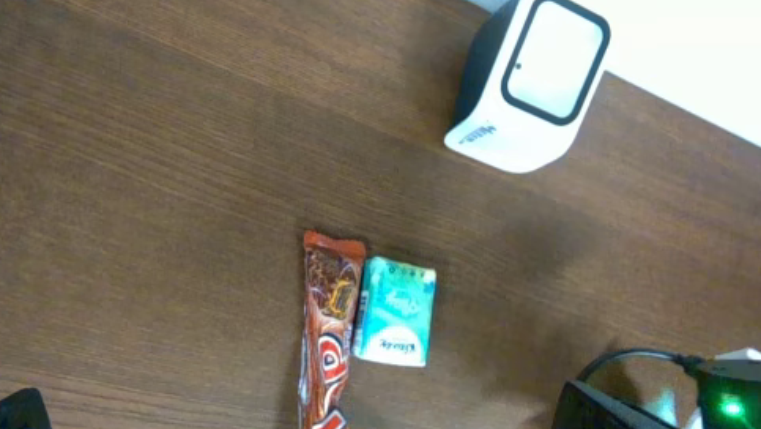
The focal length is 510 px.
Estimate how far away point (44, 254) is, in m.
0.343
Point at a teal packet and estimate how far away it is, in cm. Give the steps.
Pixel: (400, 284)
Edge pixels: (388, 364), (400, 263)
Apparent span = sqrt((400 - 388)**2 + (364 - 263)**2) = 102 px
Actual span ~ 7.4 cm
Distance = focal length * actual span / apparent span = 510 * 7.4 / 102 = 37.0 cm
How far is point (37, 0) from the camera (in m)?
0.357
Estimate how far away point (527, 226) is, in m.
0.462
